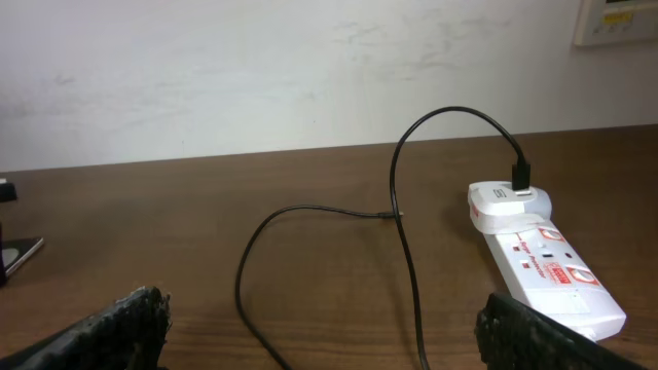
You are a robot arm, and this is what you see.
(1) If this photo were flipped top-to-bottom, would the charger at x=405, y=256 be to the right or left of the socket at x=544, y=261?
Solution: Left.
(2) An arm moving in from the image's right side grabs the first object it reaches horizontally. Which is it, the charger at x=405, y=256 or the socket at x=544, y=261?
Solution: The socket.
